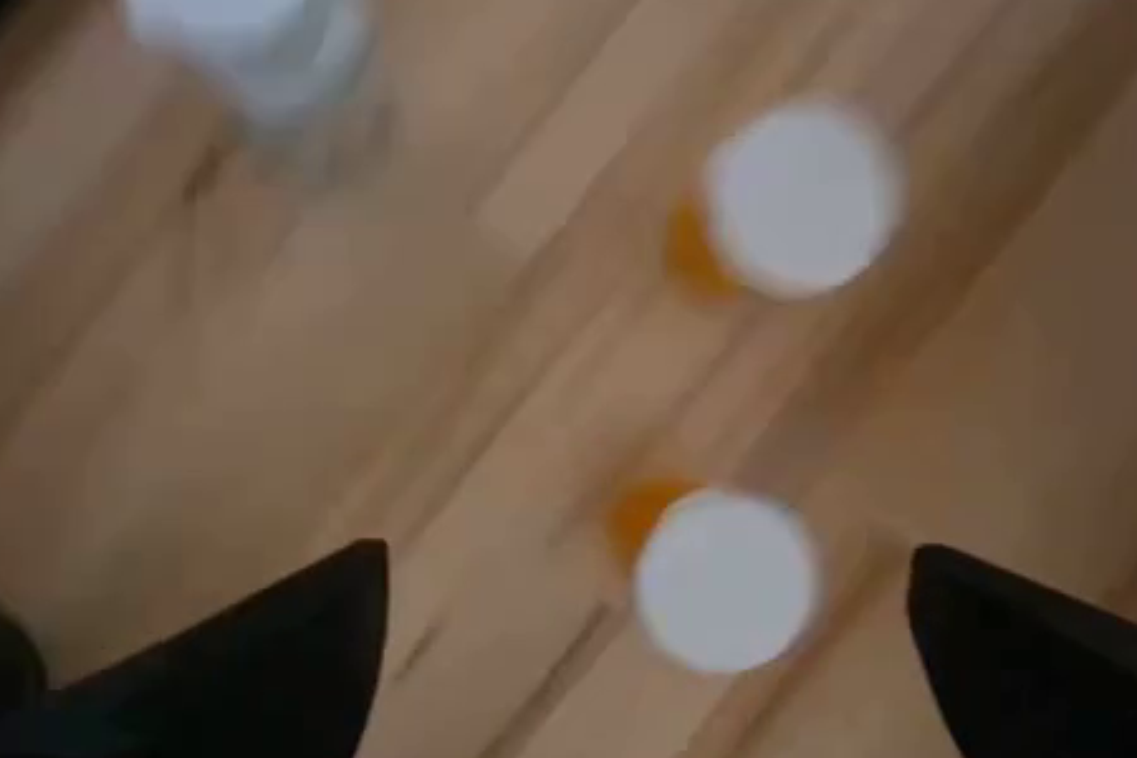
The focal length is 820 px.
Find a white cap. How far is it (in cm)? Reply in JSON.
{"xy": [802, 173], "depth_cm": 19.2}
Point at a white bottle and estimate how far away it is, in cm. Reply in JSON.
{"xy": [274, 36], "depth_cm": 16.1}
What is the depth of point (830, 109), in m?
0.258
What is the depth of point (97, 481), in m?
0.239
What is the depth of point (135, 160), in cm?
23.2
